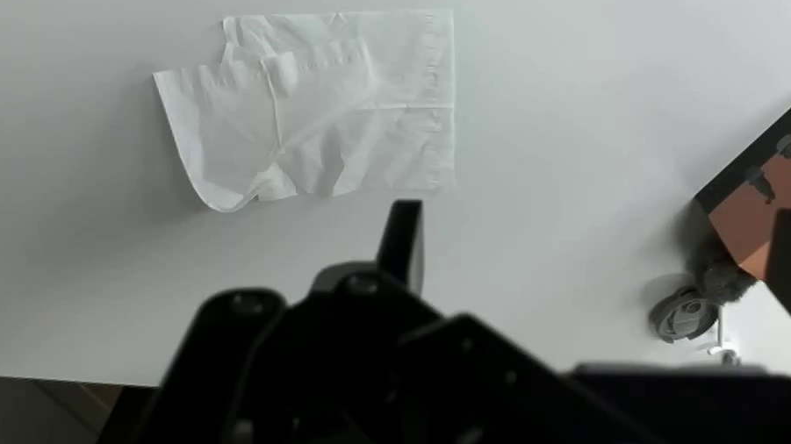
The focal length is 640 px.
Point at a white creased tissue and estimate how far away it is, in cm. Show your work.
Position in the image: (317, 117)
Edge pixels: (167, 116), (453, 104)
Apparent span = √((453 - 167)² + (116 - 104)²) = 286 px
True span ≈ 28.2 cm
Depth = focal length × true span / apparent span = 640 × 28.2 / 286 = 63.1 cm
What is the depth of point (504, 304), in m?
0.84
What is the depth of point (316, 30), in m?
0.62
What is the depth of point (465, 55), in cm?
64.3
